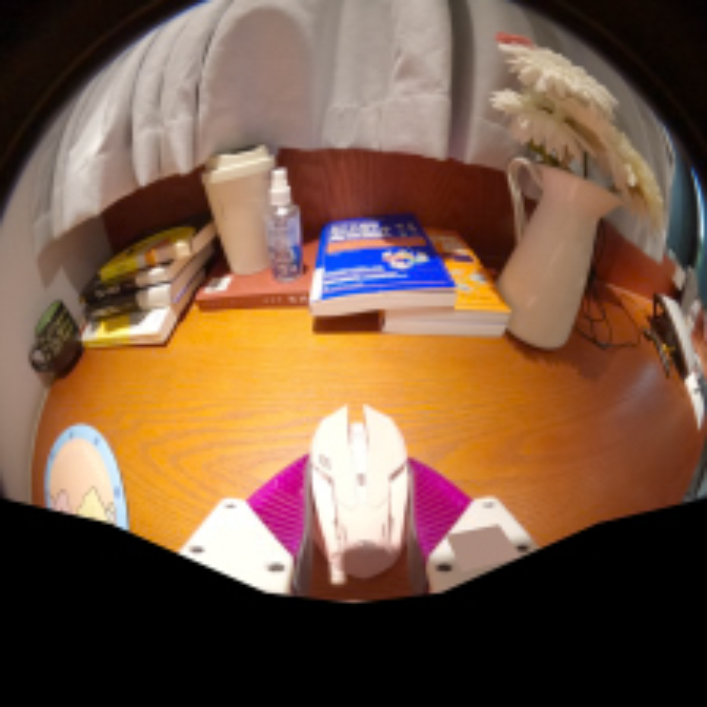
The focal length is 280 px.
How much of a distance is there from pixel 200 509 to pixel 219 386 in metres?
0.122

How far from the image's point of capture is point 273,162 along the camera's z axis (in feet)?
0.816

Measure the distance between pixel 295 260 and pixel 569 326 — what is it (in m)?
0.351

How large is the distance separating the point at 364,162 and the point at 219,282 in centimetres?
26.7

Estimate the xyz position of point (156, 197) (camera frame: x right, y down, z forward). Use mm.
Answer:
(-347, -272, 325)

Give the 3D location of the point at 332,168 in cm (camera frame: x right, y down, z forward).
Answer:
(-3.1, -26.8, 33.8)

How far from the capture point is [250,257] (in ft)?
1.052

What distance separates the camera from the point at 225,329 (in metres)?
0.300

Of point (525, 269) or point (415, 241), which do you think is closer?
point (525, 269)

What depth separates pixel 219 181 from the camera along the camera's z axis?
22.8 cm

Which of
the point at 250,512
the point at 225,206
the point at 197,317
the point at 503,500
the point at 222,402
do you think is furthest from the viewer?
the point at 197,317

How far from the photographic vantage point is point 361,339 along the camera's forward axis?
29.2 centimetres

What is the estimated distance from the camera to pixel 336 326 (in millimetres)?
305

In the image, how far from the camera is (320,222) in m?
0.400

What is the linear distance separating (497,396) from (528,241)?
179mm

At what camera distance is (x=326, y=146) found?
0.290 m

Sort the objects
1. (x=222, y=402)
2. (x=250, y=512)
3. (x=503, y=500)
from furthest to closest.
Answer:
(x=222, y=402)
(x=503, y=500)
(x=250, y=512)

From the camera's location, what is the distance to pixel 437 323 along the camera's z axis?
0.940 feet

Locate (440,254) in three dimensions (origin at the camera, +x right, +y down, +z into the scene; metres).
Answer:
(0.118, -0.135, 0.349)

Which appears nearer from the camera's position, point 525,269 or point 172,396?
point 172,396

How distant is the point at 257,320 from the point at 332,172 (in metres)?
0.243

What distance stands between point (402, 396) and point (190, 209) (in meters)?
0.440
